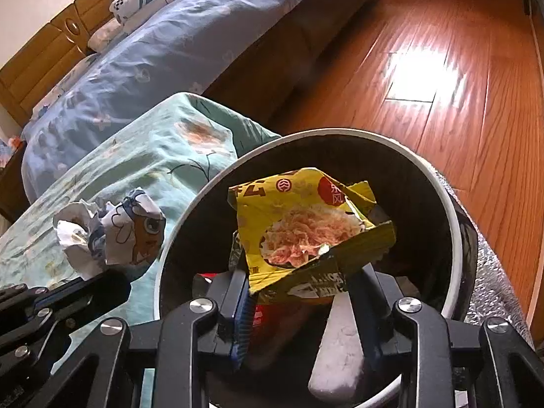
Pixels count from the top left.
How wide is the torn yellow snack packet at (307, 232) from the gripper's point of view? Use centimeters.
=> 4.2 cm
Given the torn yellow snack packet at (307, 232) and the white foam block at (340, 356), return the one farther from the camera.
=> the white foam block
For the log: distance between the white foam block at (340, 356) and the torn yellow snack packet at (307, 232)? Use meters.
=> 0.094 m
